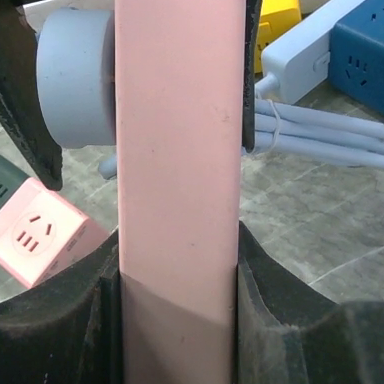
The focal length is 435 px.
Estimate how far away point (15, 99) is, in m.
0.14
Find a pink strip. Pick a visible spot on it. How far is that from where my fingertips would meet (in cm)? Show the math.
Where the fingertips would meet: pixel (185, 229), depth ≈ 14.9 cm
Pink strip: pixel (176, 137), depth ≈ 9.1 cm
Forward = object depth - fingertip depth = 9.1 - 14.9 = -5.8 cm
Right of the fingertips ≈ 0.0 cm
Down from the fingertips ≈ -2.7 cm
Straight-line distance = sqrt(forward^2 + right^2 + down^2) = sqrt((-5.8)^2 + 0.0^2 + (-2.7)^2) = 6.4 cm
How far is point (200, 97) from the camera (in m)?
0.09
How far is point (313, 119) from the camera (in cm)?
23.7
